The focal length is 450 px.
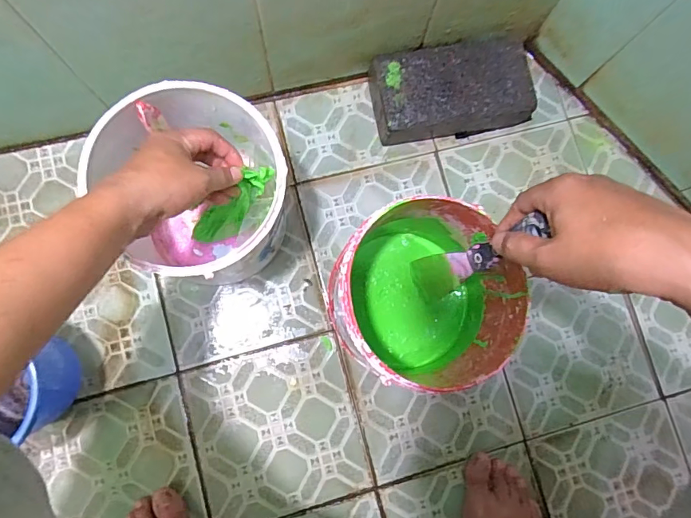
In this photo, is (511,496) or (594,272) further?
(511,496)

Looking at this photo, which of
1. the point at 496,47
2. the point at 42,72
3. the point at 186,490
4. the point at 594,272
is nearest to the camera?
the point at 594,272

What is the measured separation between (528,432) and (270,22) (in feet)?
1.952

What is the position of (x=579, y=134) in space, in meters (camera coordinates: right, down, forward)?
(0.350, -0.187, 0.678)

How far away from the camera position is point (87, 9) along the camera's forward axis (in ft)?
1.356

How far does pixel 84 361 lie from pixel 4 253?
0.354 meters

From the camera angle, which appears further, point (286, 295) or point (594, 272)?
point (286, 295)

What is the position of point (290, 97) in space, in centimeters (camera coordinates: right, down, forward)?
(-7.8, -22.8, 64.0)

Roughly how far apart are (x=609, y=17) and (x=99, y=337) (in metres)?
0.747

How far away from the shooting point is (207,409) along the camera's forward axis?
0.570 m

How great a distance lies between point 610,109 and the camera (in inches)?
25.39

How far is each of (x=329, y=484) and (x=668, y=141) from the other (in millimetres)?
643

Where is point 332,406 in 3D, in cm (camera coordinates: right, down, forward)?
(-1.7, 19.0, 58.3)

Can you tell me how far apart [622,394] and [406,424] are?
0.984 feet

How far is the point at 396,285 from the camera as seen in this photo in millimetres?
588

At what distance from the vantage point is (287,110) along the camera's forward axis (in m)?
0.634

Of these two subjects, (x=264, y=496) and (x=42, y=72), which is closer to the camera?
(x=42, y=72)

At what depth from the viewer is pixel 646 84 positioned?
57.9cm

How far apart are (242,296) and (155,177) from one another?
261 mm

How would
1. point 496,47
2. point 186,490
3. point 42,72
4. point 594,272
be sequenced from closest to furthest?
point 594,272 → point 42,72 → point 186,490 → point 496,47

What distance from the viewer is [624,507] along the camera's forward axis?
59.7 cm

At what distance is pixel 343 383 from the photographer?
588mm

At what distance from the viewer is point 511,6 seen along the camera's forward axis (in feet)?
1.894
